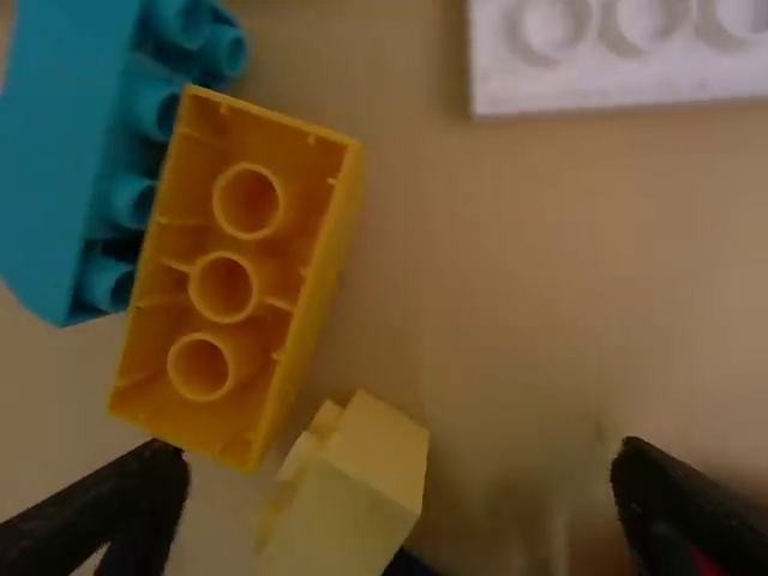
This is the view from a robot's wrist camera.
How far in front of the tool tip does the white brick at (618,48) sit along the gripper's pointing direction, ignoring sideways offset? ~2.4 centimetres
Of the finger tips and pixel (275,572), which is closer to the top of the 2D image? the finger tips
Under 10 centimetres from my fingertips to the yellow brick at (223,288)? yes
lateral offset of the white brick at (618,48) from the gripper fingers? right by 4.0 centimetres
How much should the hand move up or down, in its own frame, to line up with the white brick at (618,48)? up by 7.5 centimetres
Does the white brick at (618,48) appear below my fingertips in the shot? no
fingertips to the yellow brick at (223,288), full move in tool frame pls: left by 3.2 centimetres, up by 3.5 centimetres, forward by 0.9 centimetres
